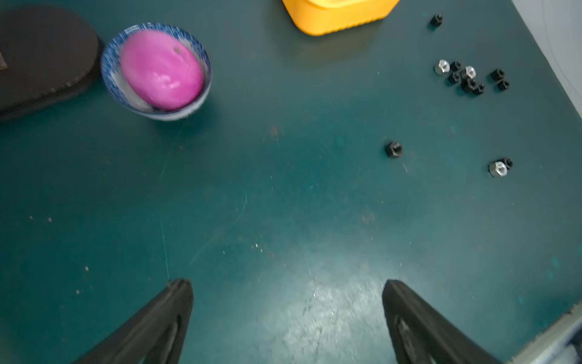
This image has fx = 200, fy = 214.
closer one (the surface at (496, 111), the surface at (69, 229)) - The surface at (69, 229).
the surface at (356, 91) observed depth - 35.2 cm.
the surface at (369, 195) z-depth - 31.4 cm.
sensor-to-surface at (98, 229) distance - 23.5 cm.
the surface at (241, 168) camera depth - 28.4 cm.
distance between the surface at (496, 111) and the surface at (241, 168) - 51.8 cm.
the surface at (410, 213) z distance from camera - 32.1 cm.
